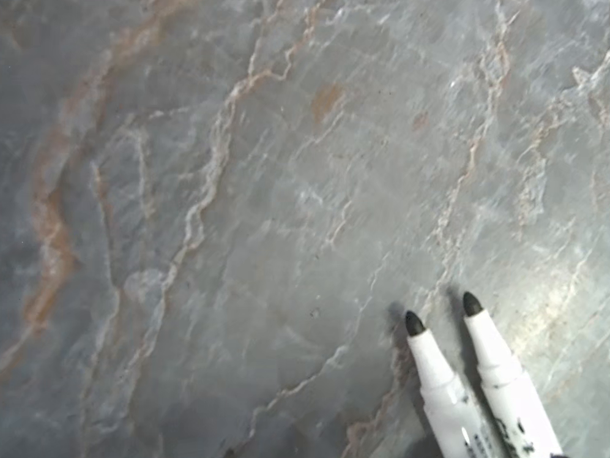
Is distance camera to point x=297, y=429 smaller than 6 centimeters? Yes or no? No
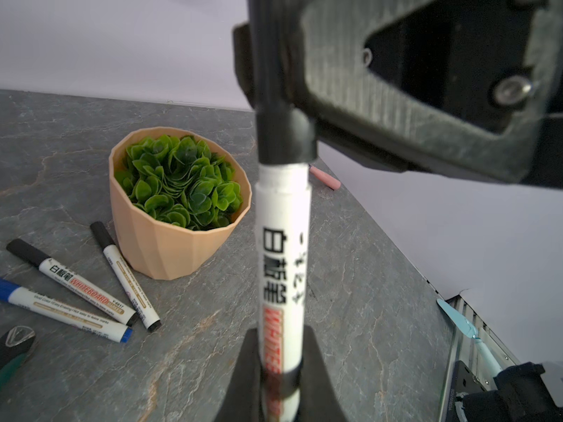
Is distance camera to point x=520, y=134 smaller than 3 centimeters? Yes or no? No
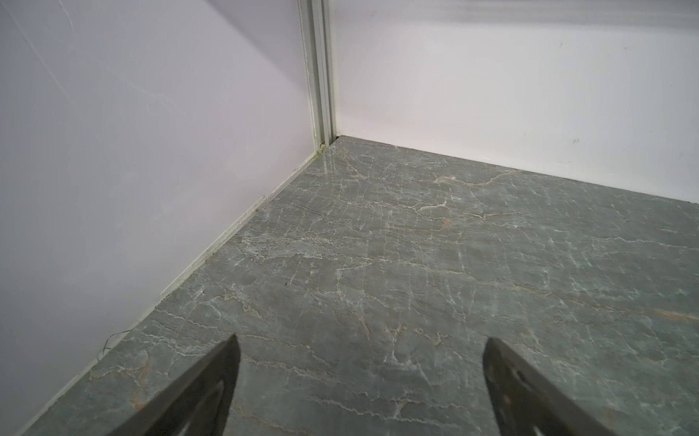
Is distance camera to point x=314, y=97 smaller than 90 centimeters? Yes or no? Yes
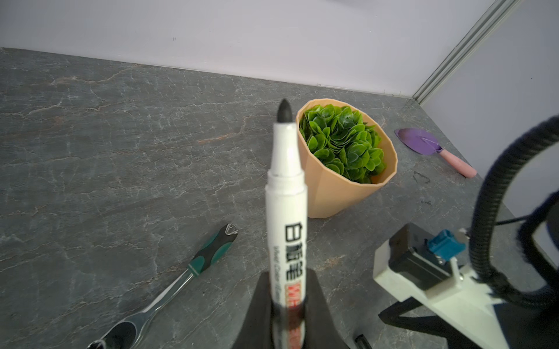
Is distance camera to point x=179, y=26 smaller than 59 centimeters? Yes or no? Yes
